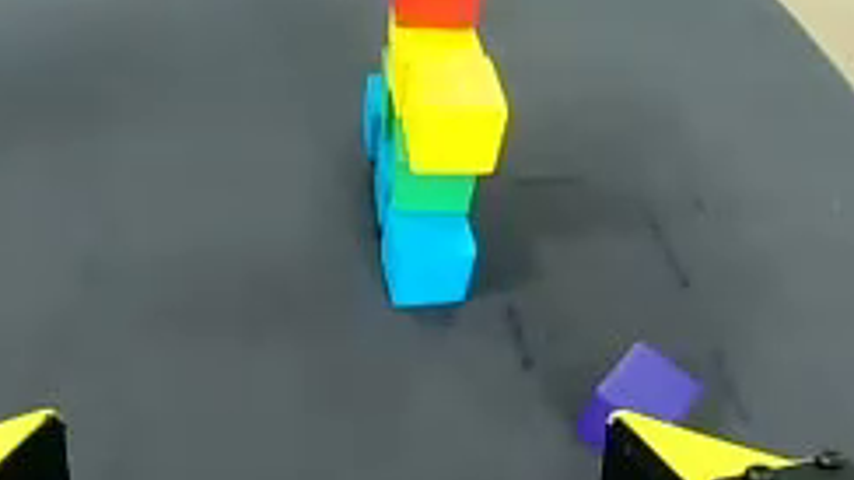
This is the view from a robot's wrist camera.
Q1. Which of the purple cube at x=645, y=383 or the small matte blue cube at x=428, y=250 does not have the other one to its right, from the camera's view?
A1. The purple cube

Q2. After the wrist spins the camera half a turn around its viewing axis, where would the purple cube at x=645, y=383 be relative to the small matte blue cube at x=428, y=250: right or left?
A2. Left

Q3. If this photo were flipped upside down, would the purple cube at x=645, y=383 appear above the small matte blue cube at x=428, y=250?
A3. Yes

